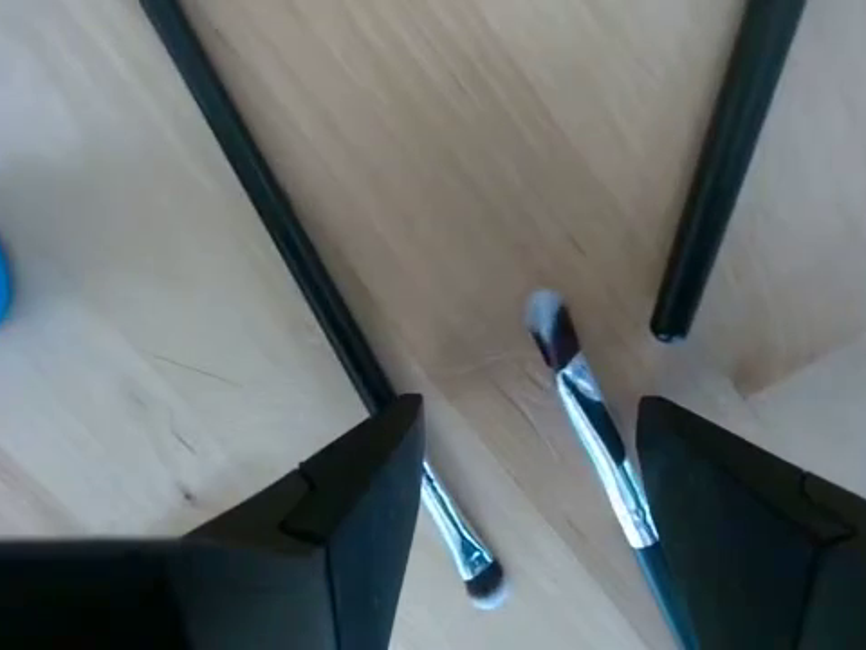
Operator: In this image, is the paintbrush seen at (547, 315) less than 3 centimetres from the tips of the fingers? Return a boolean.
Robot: true
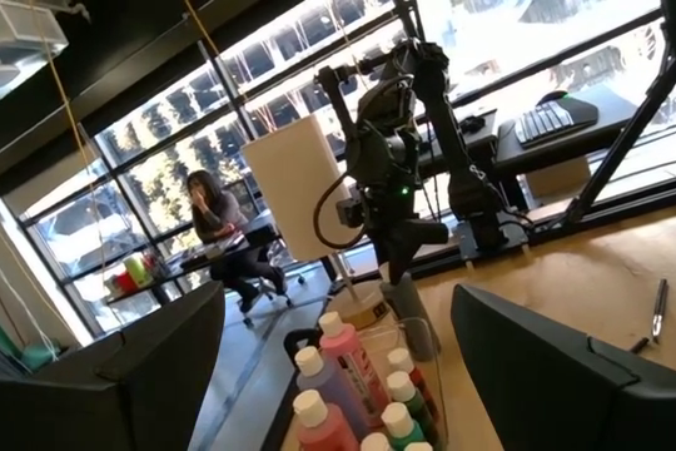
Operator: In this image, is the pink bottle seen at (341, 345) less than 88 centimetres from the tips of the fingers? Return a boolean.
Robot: true
